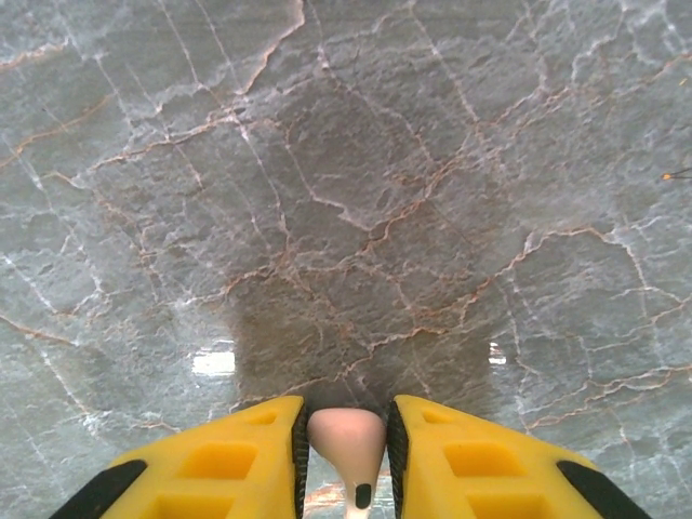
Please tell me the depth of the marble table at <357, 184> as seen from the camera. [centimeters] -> 7.8
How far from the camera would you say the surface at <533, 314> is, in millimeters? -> 84
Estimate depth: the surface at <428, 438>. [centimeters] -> 7.0
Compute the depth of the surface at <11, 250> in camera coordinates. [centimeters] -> 8.5
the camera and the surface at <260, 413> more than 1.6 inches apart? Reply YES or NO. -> YES
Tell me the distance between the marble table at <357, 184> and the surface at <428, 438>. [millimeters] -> 46
